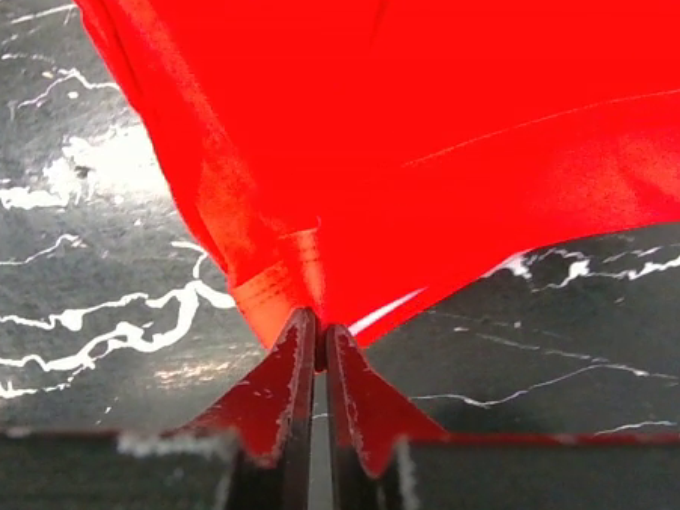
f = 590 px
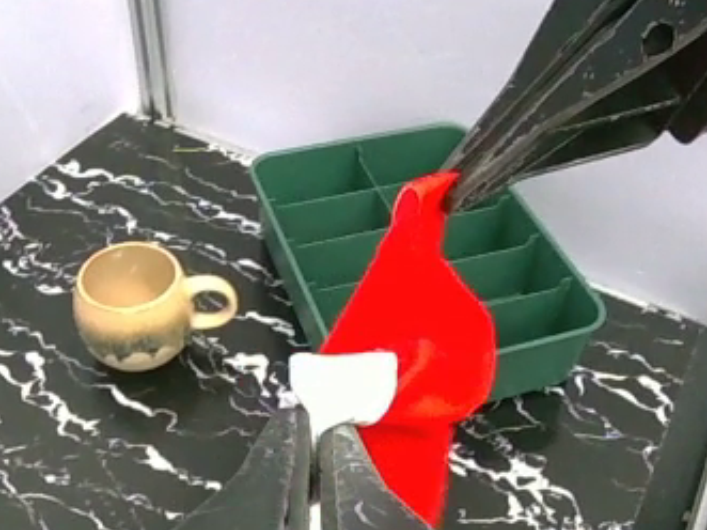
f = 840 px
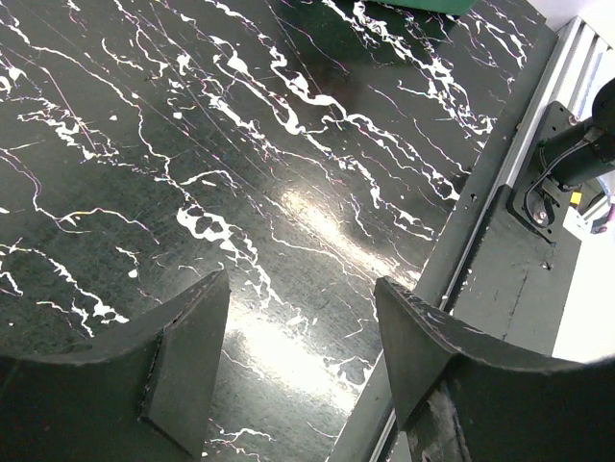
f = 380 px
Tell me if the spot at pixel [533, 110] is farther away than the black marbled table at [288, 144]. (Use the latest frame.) yes
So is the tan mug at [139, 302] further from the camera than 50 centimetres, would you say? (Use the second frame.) yes
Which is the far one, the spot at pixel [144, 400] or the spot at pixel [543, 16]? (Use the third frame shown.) the spot at pixel [543, 16]
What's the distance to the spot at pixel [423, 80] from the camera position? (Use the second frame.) 86.6 centimetres
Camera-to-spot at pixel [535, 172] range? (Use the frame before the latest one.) 27.7 centimetres
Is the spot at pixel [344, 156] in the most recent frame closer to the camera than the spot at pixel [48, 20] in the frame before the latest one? yes
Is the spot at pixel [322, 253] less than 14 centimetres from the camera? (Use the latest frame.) no
